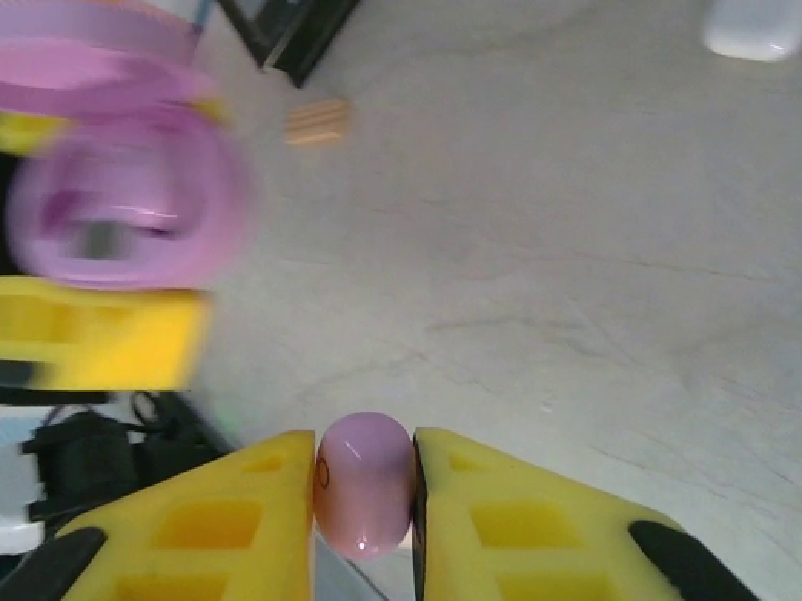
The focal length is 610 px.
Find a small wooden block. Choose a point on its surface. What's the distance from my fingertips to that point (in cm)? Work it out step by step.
Where the fingertips would meet: at (365, 462), depth ≈ 9.3 cm
Small wooden block: at (320, 123), depth ≈ 49.0 cm
Forward = object depth − fingertip depth = 49.0 − 9.3 = 39.7 cm
Right of the fingertips ≈ -3.0 cm
Down from the fingertips ≈ -12.5 cm
Total distance = √(forward² + right² + down²) = √(39.7² + (-3.0)² + (-12.5)²) = 41.7 cm
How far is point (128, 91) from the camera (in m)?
0.121
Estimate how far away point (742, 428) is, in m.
0.269
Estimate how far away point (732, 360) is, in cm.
27.6
